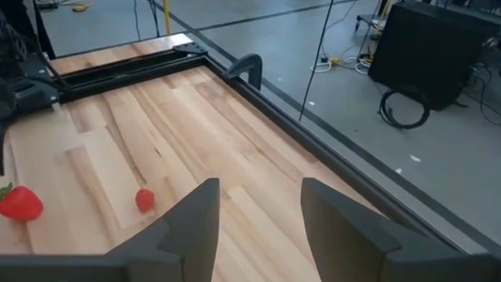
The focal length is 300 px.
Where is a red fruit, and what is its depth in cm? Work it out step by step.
Position in the image: (20, 208)
Endpoints: (8, 217), (16, 186)
Apparent size = √((16 - 8)² + (217 - 186)²) = 32 px
Physical size ≈ 3.6 cm
Distance = focal length · physical size / apparent size = 300 · 3.6 / 32 = 33.8 cm
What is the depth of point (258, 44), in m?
2.821
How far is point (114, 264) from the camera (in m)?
0.034
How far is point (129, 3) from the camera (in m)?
3.459
